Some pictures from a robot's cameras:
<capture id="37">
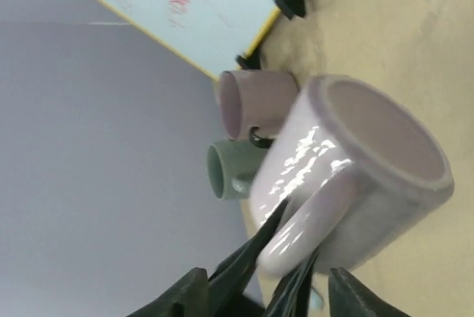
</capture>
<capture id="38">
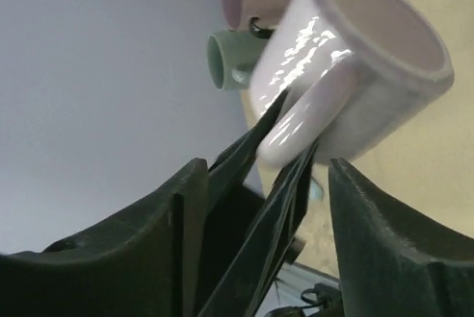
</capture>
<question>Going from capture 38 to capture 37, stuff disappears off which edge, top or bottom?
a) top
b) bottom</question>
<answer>b) bottom</answer>
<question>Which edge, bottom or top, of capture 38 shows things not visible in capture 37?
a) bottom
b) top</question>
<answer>a) bottom</answer>
